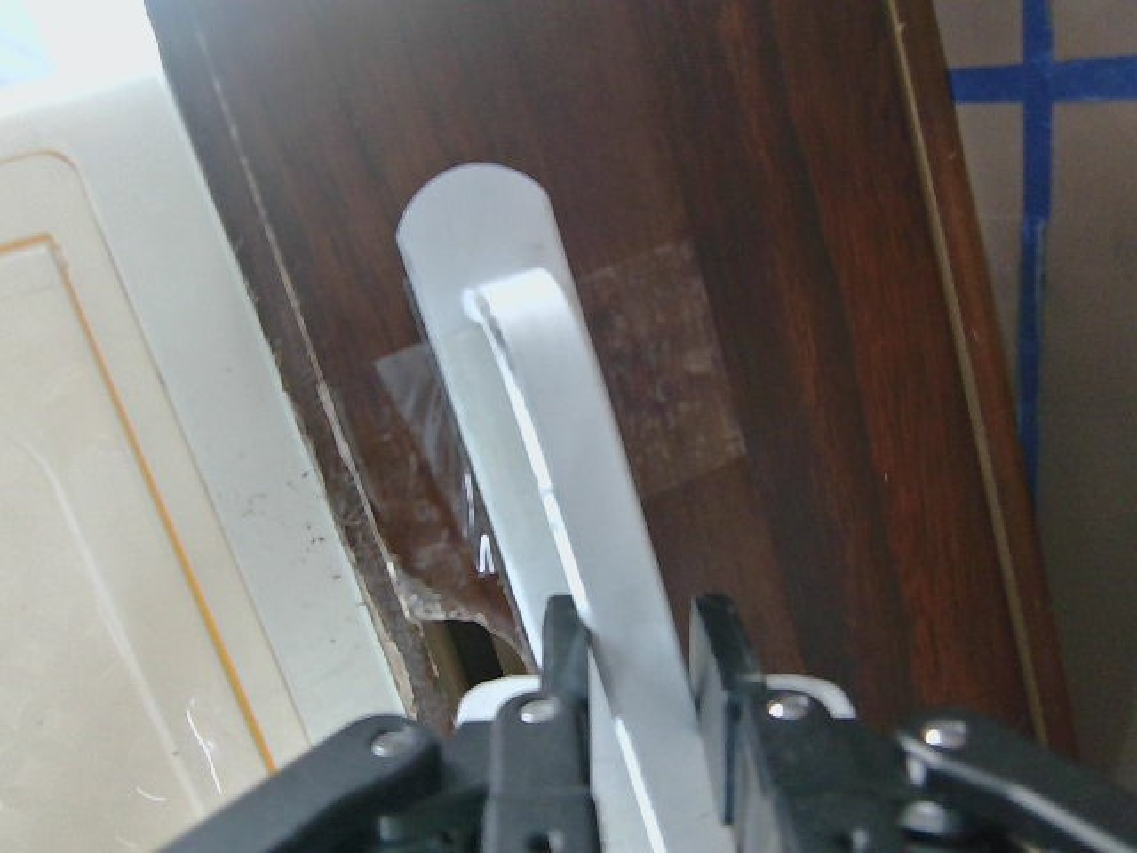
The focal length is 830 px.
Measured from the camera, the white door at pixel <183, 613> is 8.6 inches away.
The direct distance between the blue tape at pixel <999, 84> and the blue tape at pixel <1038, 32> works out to 0.7 inches.
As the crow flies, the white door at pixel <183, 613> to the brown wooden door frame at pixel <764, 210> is 7.6 inches.
